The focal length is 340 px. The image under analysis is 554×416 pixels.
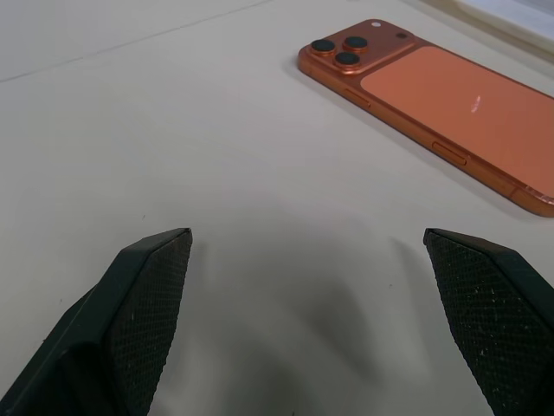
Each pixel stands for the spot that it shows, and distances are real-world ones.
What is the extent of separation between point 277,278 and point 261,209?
3.1cm

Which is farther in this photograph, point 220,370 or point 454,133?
point 454,133

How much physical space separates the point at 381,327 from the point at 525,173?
9.1 cm

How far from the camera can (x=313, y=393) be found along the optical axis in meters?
0.10

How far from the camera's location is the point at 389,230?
5.19 inches

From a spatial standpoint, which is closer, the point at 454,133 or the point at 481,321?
the point at 481,321

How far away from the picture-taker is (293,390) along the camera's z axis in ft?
0.32

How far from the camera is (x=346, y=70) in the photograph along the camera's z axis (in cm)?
18.4

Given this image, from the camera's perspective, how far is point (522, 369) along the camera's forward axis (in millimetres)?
60

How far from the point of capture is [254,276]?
116 millimetres

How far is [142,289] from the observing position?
6.7 centimetres

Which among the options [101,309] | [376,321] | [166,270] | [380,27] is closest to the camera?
[101,309]

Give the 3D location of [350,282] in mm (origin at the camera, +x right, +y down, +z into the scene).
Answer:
(24, 25, 116)

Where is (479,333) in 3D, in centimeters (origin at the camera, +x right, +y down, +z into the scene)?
(4.4, 2.7, 7.4)

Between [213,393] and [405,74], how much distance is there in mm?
175

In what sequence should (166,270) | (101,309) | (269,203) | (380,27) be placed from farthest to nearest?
(380,27), (269,203), (166,270), (101,309)

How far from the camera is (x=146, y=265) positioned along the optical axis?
0.229ft

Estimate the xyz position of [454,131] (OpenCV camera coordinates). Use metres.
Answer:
(0.079, -0.036, 0.154)

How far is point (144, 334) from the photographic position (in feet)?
0.22

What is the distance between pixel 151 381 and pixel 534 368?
0.07 m

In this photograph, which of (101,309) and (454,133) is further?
(454,133)

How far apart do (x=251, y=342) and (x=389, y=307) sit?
4.6cm

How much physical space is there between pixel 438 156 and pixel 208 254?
114 mm
